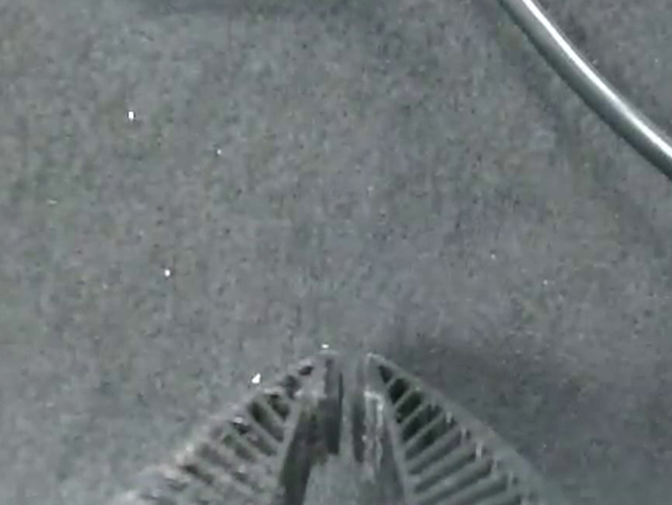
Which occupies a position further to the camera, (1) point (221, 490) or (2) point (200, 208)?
(2) point (200, 208)

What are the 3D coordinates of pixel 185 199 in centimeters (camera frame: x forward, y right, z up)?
(14.1, -2.9, 1.0)

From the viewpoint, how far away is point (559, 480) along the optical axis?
0.12 metres

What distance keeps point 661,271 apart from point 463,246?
0.04 metres

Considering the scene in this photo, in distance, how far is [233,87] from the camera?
142 mm

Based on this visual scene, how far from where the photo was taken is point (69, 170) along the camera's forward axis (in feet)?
0.48

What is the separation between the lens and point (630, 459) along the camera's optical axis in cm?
12.5

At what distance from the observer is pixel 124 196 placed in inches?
5.69

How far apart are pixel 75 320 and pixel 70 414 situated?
18mm

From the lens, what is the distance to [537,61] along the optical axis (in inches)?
5.39

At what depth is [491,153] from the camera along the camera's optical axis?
13.6cm

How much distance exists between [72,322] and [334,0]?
8.2 centimetres

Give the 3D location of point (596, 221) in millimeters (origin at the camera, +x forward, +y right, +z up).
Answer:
(133, 50, 6)

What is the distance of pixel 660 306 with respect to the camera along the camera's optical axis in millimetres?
131

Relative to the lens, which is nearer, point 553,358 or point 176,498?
point 176,498

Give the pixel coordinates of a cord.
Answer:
(598, 95)

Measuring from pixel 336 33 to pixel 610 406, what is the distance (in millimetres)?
89

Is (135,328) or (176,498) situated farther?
(135,328)
